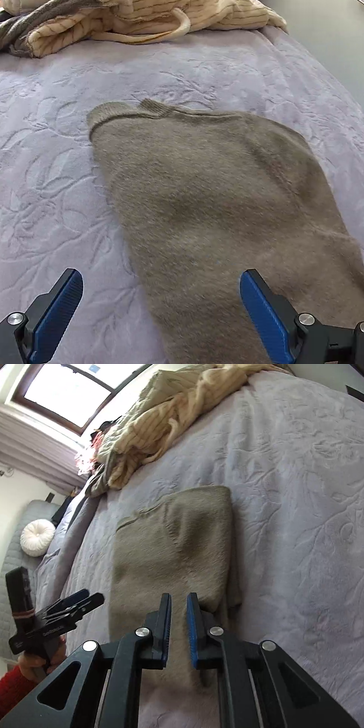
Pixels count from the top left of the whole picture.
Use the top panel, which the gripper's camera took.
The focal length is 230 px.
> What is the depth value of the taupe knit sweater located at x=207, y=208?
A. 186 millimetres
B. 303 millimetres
A.
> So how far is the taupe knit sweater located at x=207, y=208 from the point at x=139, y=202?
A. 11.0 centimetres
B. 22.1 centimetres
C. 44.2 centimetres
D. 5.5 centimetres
D.
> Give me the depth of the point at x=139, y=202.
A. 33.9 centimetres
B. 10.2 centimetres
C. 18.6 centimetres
C.
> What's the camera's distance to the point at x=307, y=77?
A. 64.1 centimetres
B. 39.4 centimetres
B.
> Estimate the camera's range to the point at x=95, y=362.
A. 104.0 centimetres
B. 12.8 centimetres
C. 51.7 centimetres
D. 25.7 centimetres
B.
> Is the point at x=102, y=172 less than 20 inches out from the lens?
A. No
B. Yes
B.
